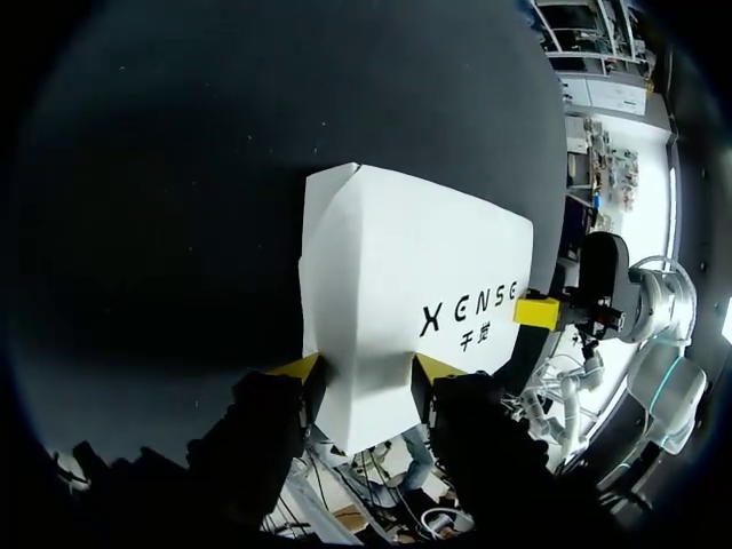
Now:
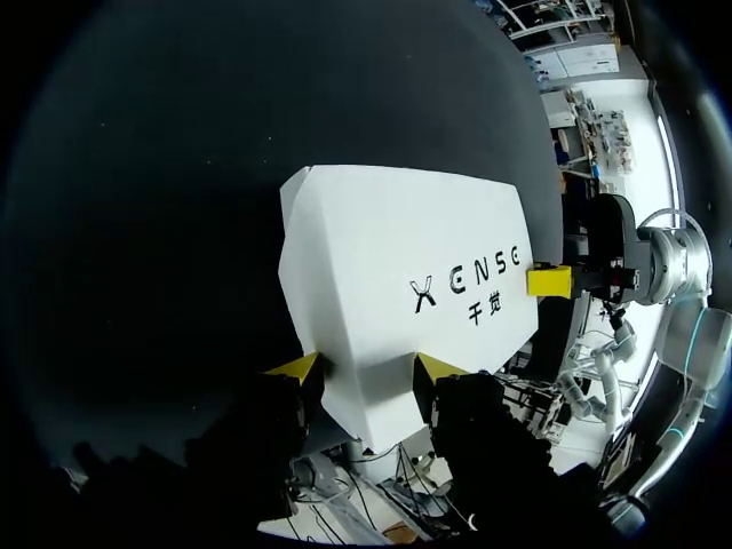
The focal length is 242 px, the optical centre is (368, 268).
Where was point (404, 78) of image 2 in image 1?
[453, 87]
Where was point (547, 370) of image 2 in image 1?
[514, 383]
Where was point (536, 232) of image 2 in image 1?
[534, 261]
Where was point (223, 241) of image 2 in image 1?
[246, 223]
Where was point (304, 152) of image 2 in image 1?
[346, 144]
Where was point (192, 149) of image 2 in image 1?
[228, 114]
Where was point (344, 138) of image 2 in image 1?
[387, 138]
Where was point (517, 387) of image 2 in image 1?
hidden
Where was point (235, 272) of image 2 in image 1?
[252, 257]
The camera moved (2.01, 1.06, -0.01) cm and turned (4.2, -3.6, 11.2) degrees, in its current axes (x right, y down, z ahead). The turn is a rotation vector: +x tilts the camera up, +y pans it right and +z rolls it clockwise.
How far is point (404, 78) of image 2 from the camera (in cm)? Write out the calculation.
Match in image 1: (453, 87)
Lens distortion: too large to triangulate
Depth ≈ 15.5 cm
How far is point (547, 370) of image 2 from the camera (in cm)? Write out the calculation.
Match in image 1: (514, 383)
Lens distortion: too large to triangulate
Depth ≈ 93.0 cm
